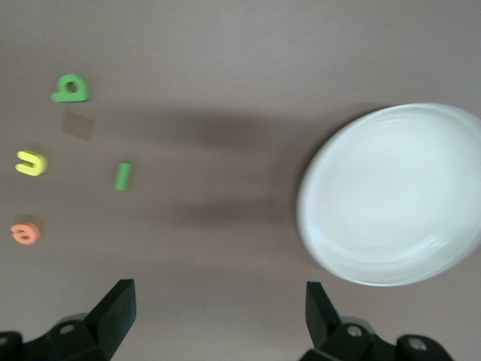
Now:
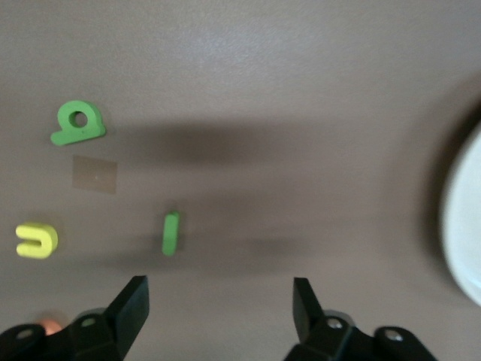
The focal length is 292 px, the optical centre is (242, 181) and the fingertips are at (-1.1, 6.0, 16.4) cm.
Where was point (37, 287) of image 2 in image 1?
[27, 196]
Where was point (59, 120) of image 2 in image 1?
[58, 85]
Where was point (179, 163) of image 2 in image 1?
[137, 129]
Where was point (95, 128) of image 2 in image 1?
[82, 95]
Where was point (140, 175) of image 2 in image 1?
[108, 132]
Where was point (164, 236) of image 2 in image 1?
[120, 177]
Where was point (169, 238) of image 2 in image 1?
[123, 179]
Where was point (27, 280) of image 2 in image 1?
[20, 190]
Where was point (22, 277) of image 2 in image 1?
[17, 186]
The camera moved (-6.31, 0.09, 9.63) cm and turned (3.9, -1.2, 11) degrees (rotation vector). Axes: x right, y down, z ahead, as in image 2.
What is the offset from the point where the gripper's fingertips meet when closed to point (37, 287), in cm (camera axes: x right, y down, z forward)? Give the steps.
Match in image 1: (27, 196)
Lens distortion: small
Corrected for the turn = (27, 196) rotated by (-3.9, 1.2, -11) degrees = (43, 256)
Parallax in y = 256 - 287 = -31 px
Pixels from centre = 256 - 181 = 75 px
Depth = (focal length * move down - pixels from centre * move ahead) / parallax = (292 * 0.09 - 75 * 9.63) / (-31) = (26.28 - 722.25) / (-31) = -695.97 / (-31) = 22.5 cm
Right of the camera: about -16.0 cm
Down from the camera: about 8.3 cm
From the fingertips = (right, down, depth) - fingertips = (-16.0, 8.3, 22.5) - (-1.1, 6.0, 16.4) = (-14.9, 2.3, 6.1) cm
Between the fingers? no
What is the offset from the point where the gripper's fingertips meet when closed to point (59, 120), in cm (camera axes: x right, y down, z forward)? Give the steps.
Match in image 1: (58, 85)
Lens distortion: small
Corrected for the turn = (58, 85) rotated by (-3.9, 1.2, -11) degrees = (57, 142)
Parallax in y = 142 - 120 = 22 px
Pixels from centre = 142 - 181 = -39 px
Depth = (focal length * move down - pixels from centre * move ahead) / parallax = (292 * 0.09 - (-39) * 9.63) / 22 = (26.28 - (-375.57)) / 22 = 401.85 / 22 = 18.3 cm
Right of the camera: about -11.6 cm
Down from the camera: about -3.9 cm
From the fingertips = (right, down, depth) - fingertips = (-11.6, -3.9, 18.3) - (-1.1, 6.0, 16.4) = (-10.5, -9.9, 1.9) cm
Between the fingers? no
